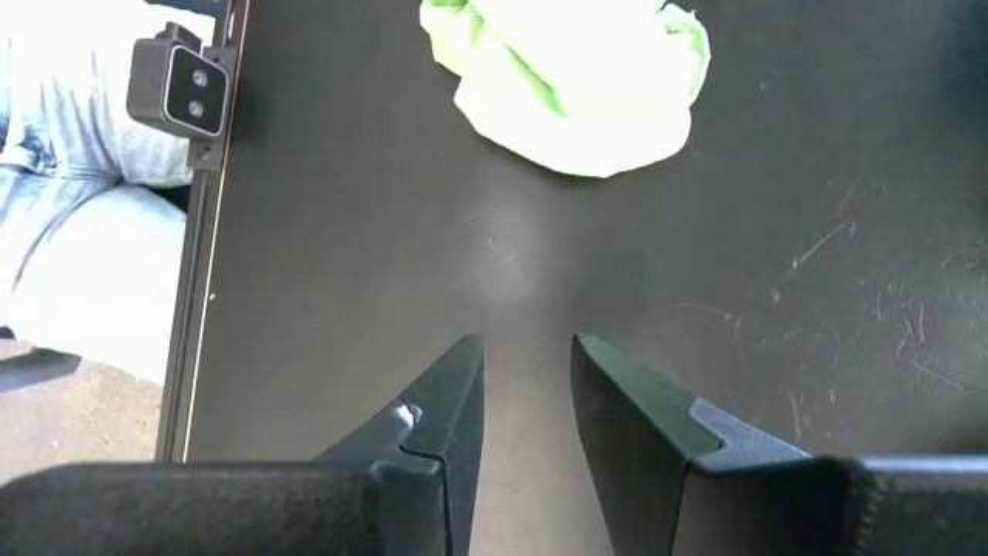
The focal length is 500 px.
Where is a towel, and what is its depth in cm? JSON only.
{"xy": [570, 76], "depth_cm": 24.1}
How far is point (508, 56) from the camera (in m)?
0.25
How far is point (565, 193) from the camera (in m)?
0.29
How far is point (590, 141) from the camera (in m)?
0.26
